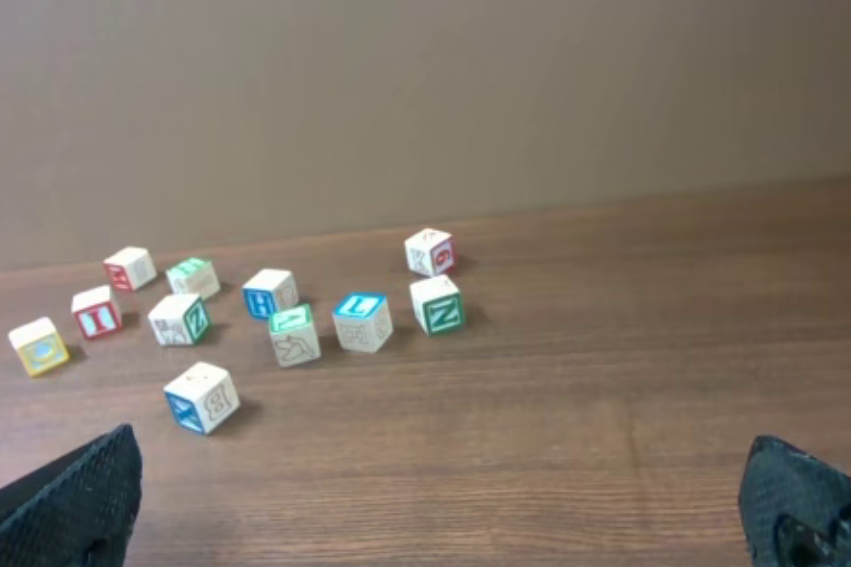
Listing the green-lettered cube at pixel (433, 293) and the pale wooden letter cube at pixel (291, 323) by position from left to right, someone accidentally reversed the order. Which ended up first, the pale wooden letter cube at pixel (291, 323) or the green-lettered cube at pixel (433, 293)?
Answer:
the green-lettered cube
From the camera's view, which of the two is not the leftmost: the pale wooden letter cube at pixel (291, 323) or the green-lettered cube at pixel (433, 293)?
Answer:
the green-lettered cube
